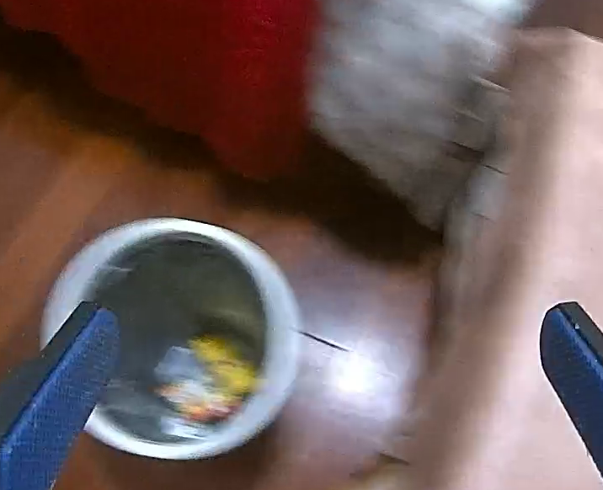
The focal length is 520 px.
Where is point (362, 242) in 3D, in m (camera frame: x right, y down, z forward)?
(0.100, -0.003, 0.847)

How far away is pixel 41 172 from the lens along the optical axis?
3.012 ft

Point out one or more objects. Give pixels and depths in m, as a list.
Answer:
- white trash bin (277, 343): 0.493 m
- wrappers (205, 380): 0.695 m

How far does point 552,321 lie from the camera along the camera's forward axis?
0.341 ft

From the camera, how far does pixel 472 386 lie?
1.107 ft

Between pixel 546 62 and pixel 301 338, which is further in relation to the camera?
pixel 301 338

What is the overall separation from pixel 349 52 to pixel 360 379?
45.9 centimetres

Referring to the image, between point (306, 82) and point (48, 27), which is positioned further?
point (48, 27)

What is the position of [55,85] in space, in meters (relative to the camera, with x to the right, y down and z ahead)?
(-0.557, -0.335, 1.023)

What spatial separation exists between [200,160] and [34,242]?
346 mm

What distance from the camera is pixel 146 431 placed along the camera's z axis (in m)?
0.556

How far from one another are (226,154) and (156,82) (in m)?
0.162

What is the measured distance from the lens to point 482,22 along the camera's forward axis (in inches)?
18.52

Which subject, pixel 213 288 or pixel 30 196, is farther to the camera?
pixel 30 196

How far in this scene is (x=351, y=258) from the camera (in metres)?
0.833

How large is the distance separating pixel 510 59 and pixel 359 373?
1.586 feet

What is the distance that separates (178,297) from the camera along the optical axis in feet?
2.139

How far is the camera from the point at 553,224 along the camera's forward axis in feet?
1.177
